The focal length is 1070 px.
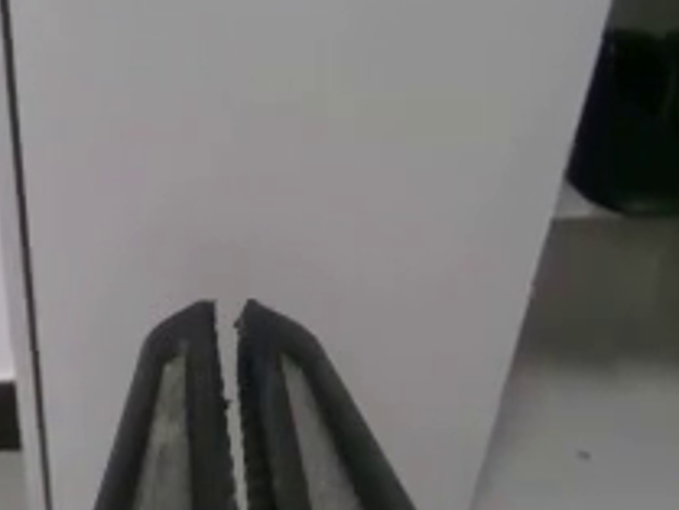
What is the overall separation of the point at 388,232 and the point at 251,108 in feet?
0.256

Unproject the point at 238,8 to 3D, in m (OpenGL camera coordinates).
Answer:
(-0.036, 0.081, -0.361)

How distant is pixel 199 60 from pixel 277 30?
2.8 cm

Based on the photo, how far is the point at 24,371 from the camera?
419 millimetres

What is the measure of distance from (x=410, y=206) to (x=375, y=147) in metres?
0.031

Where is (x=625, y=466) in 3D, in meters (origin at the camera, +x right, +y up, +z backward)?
(0.156, -0.120, -0.627)

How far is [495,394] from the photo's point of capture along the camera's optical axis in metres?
0.488

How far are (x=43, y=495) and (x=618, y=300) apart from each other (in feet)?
1.366

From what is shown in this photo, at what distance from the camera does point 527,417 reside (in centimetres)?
64.4

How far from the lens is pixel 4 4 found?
1.116 ft

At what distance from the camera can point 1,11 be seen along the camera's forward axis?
1.115 ft

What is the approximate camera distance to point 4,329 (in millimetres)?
659

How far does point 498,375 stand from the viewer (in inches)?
18.97

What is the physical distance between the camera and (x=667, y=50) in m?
0.581

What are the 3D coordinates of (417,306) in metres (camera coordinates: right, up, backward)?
(0.028, -0.021, -0.448)

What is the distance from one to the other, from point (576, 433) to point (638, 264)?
0.152 meters

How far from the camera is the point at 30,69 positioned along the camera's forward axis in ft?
1.152

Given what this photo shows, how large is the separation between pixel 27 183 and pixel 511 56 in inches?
6.91
